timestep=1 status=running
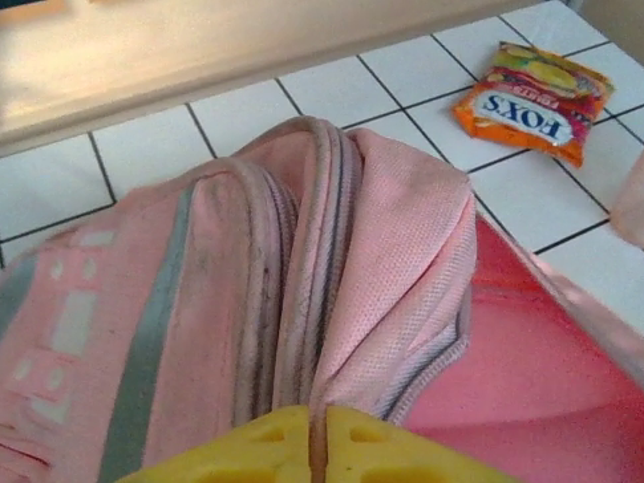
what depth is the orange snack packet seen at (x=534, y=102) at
around 51.3cm
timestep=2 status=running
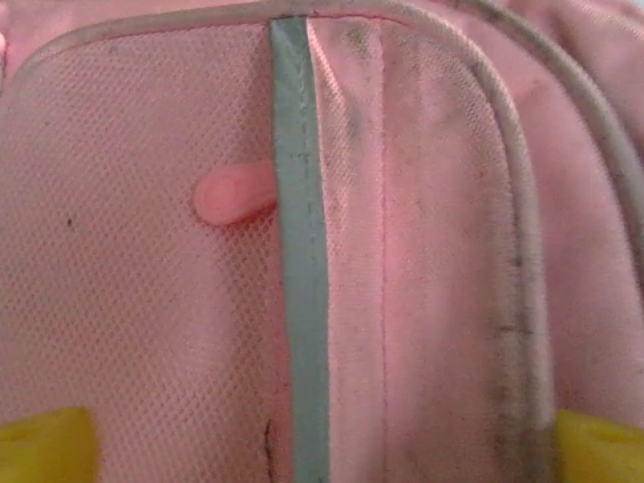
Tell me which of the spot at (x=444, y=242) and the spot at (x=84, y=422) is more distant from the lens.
the spot at (x=444, y=242)
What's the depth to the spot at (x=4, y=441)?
around 7.4cm
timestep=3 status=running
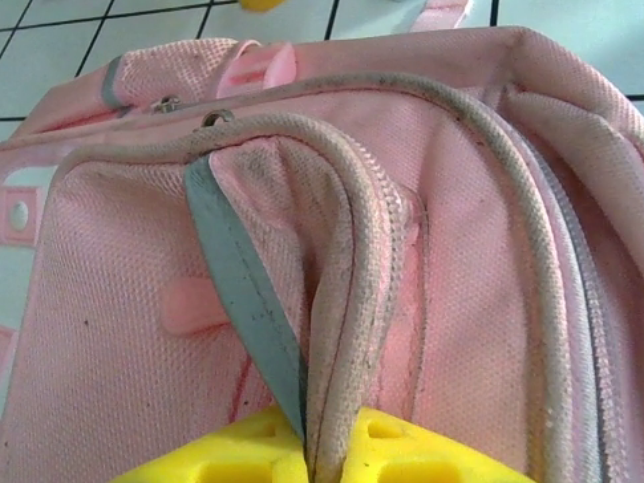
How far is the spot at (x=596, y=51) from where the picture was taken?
around 27.5cm
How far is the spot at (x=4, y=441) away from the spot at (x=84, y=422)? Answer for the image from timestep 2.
around 1.5cm
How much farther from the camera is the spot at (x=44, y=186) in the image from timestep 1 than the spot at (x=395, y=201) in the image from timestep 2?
34.7cm
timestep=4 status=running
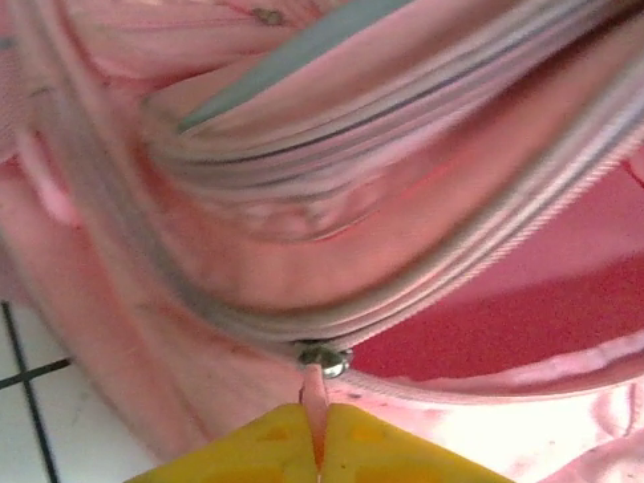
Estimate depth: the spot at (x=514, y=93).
around 11.8cm
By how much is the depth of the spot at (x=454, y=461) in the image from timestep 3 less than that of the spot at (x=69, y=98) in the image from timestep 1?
43.1cm
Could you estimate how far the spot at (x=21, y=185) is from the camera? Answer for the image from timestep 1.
around 46.0cm
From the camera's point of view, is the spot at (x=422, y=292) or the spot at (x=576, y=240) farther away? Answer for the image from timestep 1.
the spot at (x=576, y=240)
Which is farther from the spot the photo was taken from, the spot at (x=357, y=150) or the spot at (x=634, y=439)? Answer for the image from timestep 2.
the spot at (x=357, y=150)
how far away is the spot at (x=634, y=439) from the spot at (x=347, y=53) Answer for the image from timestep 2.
around 9.6cm
